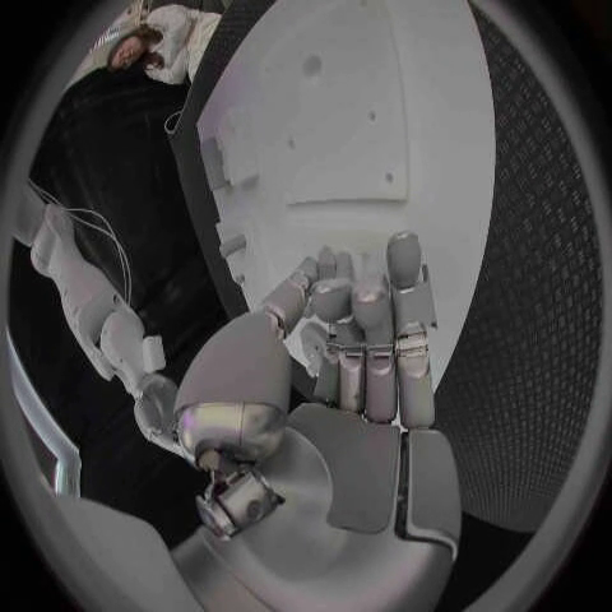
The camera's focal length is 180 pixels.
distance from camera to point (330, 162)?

Approx. 0.104 meters

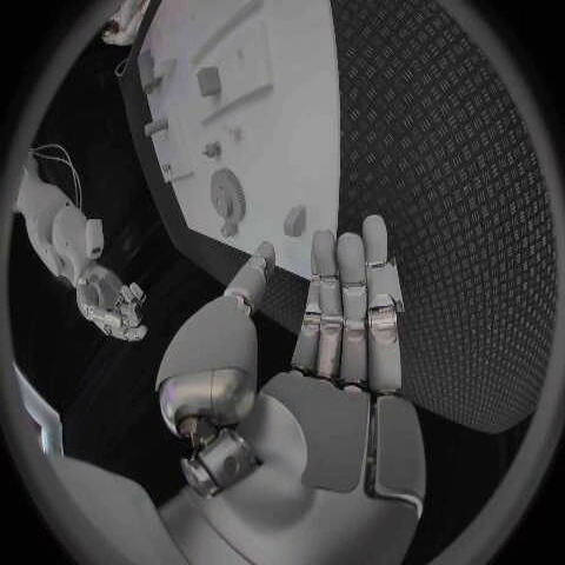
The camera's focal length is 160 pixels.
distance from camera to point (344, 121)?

Approx. 0.087 meters

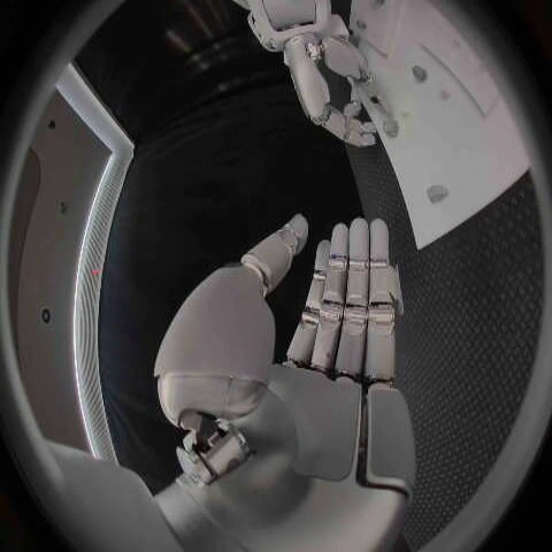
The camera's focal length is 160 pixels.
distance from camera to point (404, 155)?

Approx. 0.168 meters

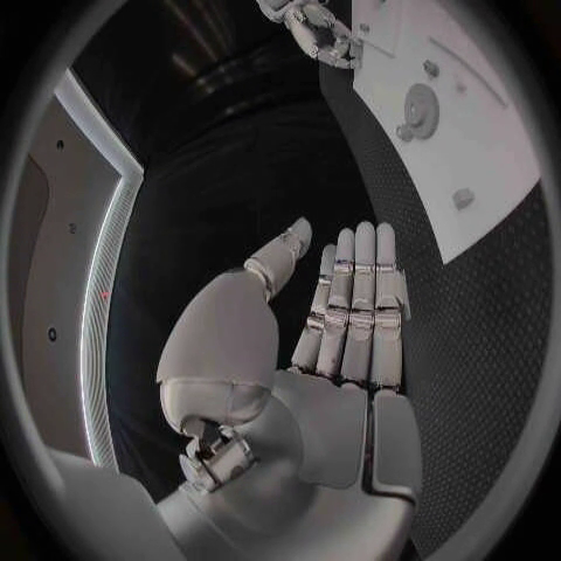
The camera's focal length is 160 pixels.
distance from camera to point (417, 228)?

Approx. 0.199 meters

